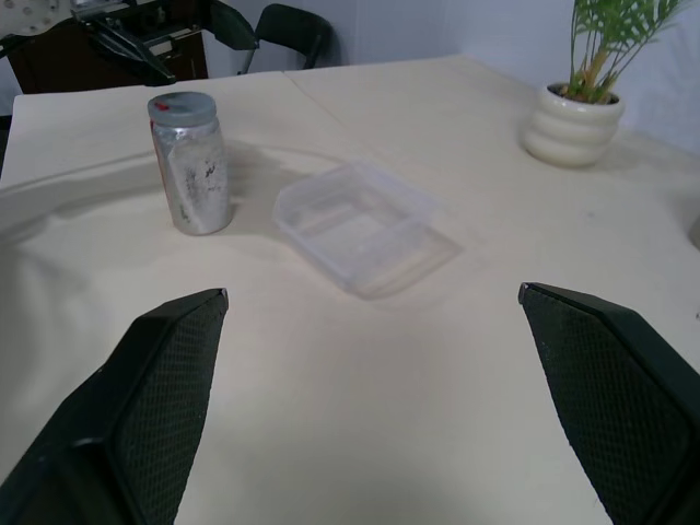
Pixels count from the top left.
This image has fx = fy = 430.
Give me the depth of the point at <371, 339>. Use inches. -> approx. 12.2 in
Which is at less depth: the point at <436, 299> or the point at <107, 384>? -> the point at <107, 384>
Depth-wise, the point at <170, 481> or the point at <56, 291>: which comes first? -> the point at <170, 481>
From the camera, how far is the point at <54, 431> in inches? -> approx. 2.2 in
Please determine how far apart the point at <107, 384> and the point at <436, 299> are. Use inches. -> approx. 12.0 in
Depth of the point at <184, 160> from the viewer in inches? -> approx. 13.4 in
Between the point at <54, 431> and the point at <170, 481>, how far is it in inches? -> approx. 0.8 in
